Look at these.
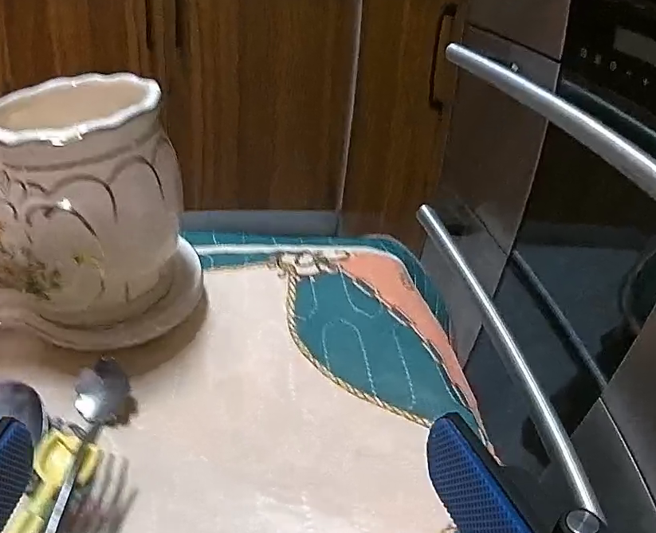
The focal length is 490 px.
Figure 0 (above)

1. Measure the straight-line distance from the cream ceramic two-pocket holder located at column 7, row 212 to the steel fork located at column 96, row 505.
Estimated: 4.7 inches.
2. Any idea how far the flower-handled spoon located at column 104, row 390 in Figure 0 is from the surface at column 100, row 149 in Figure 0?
Estimated: 3.9 inches.
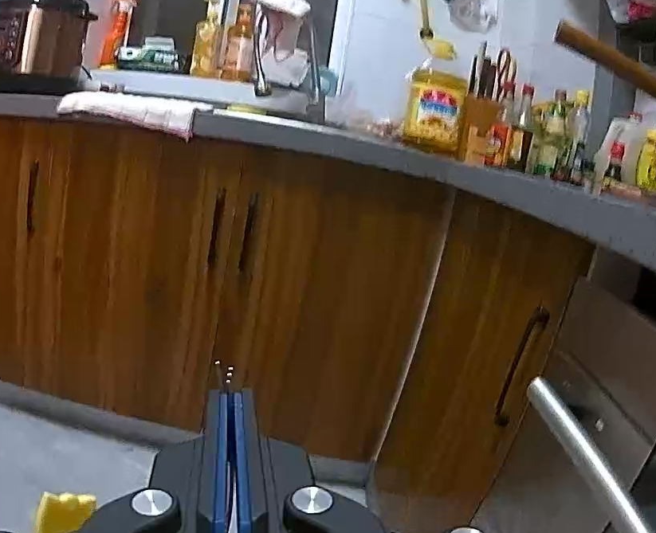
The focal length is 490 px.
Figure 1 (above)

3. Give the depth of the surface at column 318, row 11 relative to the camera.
About 58.6 inches from the camera.
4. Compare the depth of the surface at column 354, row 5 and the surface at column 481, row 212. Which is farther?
The surface at column 354, row 5 is further.
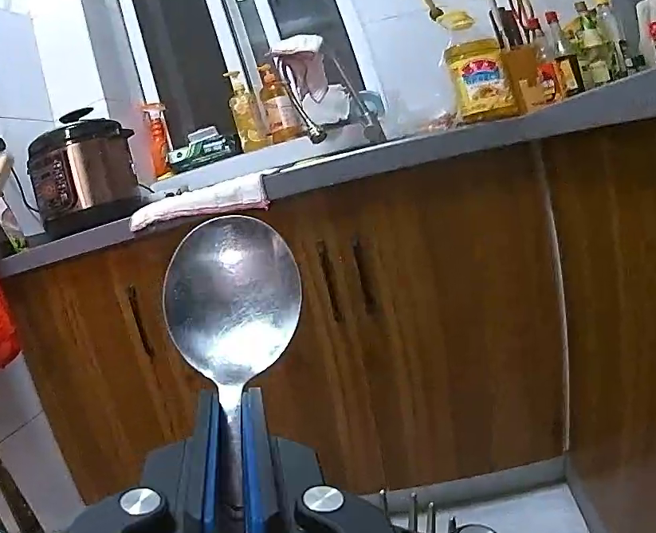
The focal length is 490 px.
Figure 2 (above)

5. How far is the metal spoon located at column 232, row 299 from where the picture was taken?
Approximately 5.3 inches.
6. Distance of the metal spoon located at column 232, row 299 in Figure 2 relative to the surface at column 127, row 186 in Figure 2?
Close to 43.9 inches.
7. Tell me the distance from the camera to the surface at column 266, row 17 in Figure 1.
Somewhere near 44.1 inches.
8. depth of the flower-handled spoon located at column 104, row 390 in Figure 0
Somewhere near 7.3 inches.
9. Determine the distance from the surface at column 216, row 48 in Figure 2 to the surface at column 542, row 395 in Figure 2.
Around 55.7 inches.
